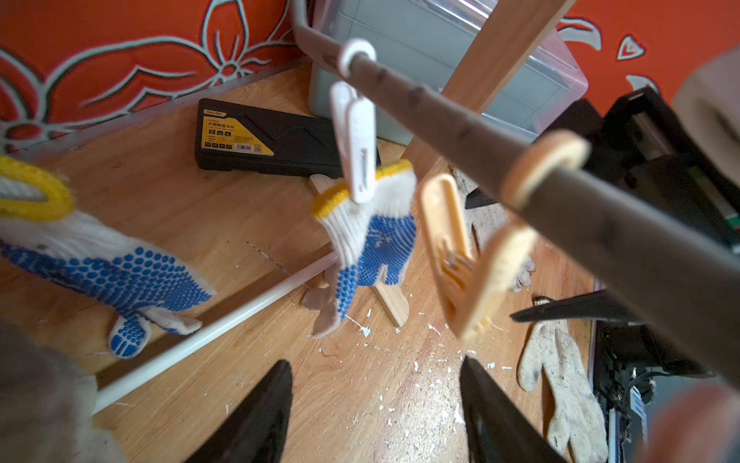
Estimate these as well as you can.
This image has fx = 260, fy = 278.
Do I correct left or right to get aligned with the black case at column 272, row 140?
left
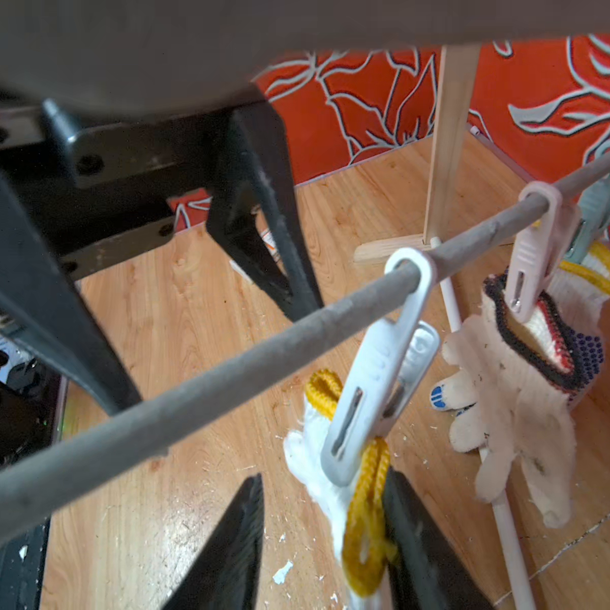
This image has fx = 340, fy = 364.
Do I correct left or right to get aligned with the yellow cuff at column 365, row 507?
right
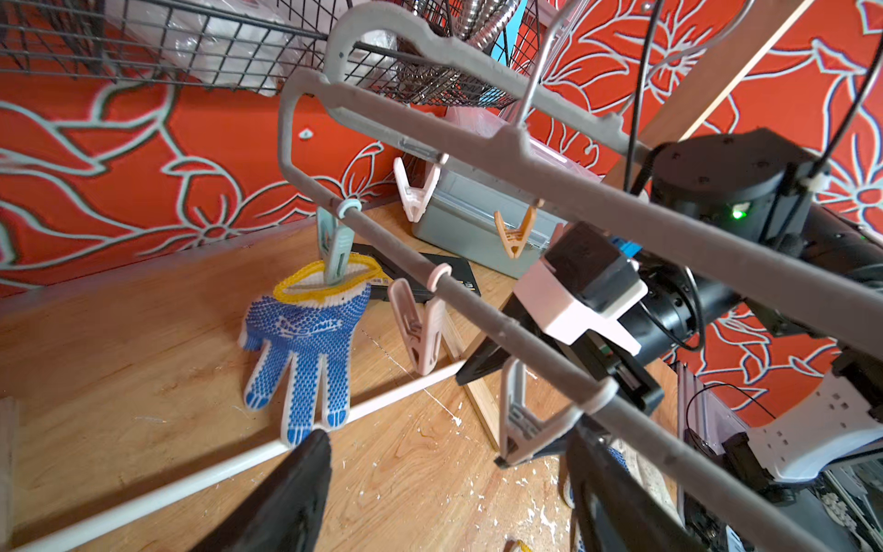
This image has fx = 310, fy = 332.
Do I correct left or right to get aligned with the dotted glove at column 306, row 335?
left
